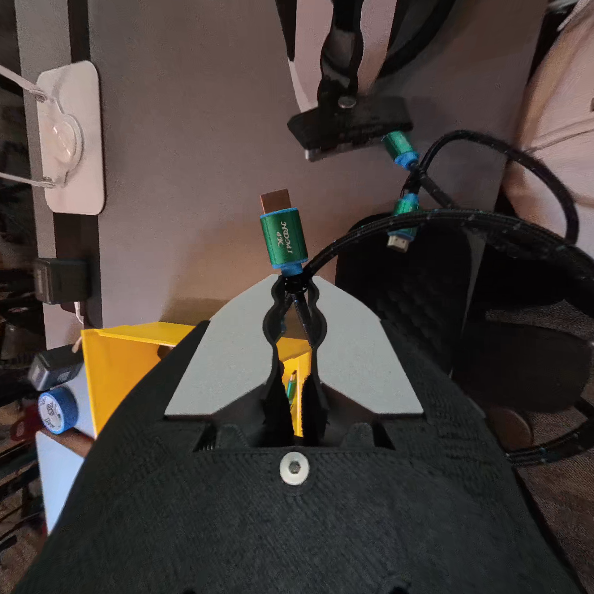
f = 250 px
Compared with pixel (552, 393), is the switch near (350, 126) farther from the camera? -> no
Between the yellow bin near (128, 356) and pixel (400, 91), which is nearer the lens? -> pixel (400, 91)
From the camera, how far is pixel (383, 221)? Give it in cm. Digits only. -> 12.2
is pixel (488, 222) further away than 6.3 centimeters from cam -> yes
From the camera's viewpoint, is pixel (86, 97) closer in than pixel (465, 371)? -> no
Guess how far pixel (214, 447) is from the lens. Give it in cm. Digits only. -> 6.1
